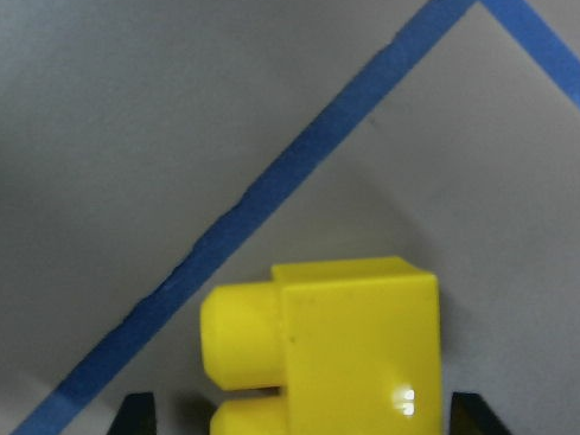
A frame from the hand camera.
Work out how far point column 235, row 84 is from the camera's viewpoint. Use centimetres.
It's about 15.6 cm away.
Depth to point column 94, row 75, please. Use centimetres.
Point column 94, row 75 sits about 15.1 cm away.
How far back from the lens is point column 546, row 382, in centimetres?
That's 17.2 cm.
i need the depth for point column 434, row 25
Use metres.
Roughly 0.161 m.
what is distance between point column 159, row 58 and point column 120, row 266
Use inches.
Somewhere around 2.4 in.
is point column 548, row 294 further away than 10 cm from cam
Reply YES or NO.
YES
